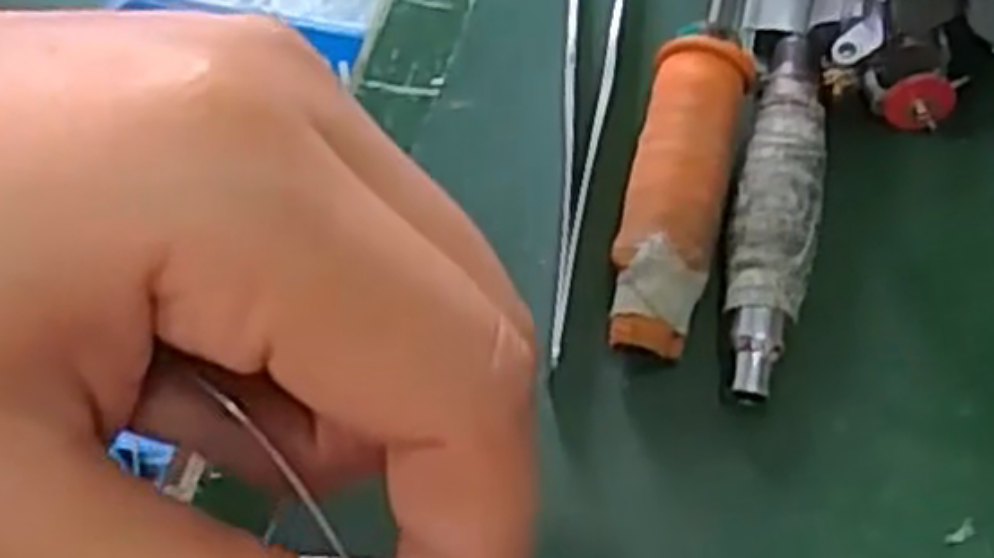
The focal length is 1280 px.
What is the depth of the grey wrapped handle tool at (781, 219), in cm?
23.4
